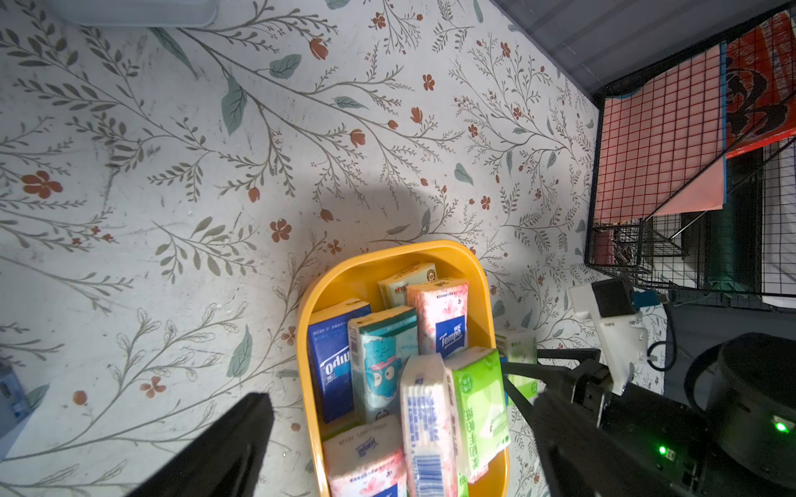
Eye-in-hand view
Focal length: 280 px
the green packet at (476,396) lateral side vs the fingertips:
right
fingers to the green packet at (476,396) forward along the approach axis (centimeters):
7
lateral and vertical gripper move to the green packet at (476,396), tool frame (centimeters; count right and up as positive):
[6, -9]
